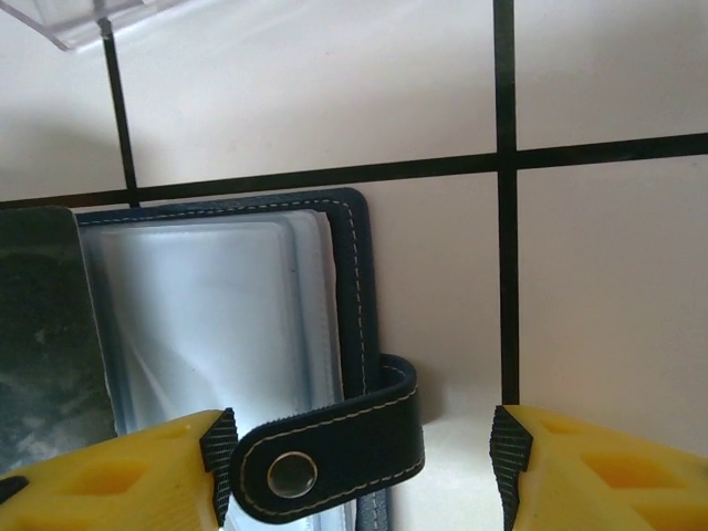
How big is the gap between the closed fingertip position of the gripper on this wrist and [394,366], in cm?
1.8

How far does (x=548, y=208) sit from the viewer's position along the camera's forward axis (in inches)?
3.59

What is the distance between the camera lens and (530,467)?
74 millimetres

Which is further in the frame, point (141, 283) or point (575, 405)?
point (141, 283)

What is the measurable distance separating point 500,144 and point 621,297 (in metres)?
0.040

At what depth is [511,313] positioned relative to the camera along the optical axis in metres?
0.097

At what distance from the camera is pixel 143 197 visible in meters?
0.121

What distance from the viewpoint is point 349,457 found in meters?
0.089

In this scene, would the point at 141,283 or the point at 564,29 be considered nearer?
the point at 564,29

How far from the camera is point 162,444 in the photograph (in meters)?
0.074

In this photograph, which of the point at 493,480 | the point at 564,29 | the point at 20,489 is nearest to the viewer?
the point at 20,489

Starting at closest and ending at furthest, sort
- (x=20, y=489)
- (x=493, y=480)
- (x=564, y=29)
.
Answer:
1. (x=20, y=489)
2. (x=564, y=29)
3. (x=493, y=480)

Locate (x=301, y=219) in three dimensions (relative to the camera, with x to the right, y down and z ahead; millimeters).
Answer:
(-12, -12, 102)

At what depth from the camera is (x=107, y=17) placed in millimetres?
114

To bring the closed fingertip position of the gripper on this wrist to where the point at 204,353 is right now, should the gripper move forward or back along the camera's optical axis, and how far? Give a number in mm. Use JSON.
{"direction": "forward", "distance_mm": 23}

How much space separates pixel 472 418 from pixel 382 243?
47 millimetres

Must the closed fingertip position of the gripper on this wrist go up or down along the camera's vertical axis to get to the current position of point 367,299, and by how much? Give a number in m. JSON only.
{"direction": "up", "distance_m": 0.028}

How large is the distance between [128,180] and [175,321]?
0.138ft

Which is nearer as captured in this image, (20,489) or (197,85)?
(20,489)

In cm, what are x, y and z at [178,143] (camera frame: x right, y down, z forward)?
(-4.6, -3.3, 11.5)

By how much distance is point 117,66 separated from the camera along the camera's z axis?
0.116 meters

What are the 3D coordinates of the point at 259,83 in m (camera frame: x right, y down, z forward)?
(-0.023, -0.045, 0.105)

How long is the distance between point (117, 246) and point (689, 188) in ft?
0.437

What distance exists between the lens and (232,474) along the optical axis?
0.274 ft

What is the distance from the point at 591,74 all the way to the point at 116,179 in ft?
0.395

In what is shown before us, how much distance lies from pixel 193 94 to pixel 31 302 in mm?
65

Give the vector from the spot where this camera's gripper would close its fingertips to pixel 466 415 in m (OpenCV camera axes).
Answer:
(0.025, 0.001, 0.012)
